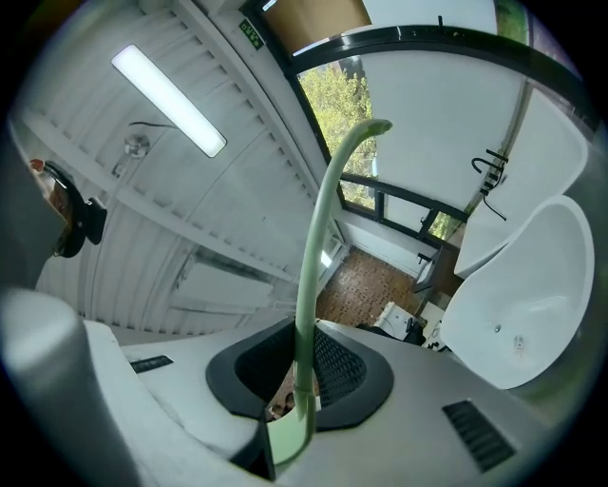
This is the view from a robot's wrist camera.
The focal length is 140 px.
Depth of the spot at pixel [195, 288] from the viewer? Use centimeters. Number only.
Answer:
237.7
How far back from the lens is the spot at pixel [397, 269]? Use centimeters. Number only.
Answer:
570.1
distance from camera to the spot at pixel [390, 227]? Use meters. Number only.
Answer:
4.314
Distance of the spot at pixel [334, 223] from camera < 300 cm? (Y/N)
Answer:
N
